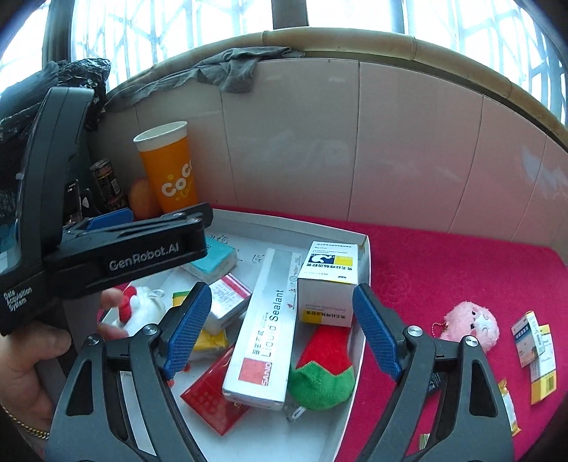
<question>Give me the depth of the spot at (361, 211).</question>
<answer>13.2 inches</answer>
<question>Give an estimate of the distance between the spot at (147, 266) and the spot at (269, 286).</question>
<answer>5.4 inches</answer>
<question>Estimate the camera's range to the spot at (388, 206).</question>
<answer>12.5 inches</answer>
